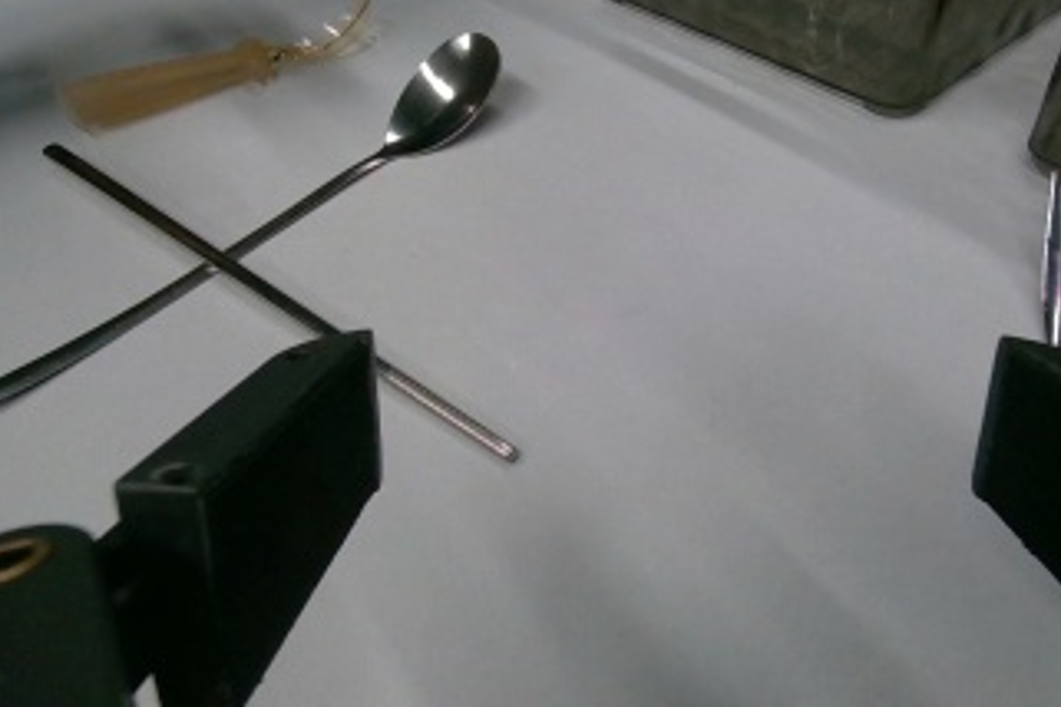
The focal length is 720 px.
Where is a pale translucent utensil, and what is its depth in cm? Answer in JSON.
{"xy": [120, 97], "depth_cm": 28.6}
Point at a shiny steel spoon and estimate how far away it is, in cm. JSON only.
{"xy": [447, 90], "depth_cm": 24.0}
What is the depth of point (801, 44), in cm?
22.5
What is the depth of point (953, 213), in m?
0.185
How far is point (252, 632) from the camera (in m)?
0.063
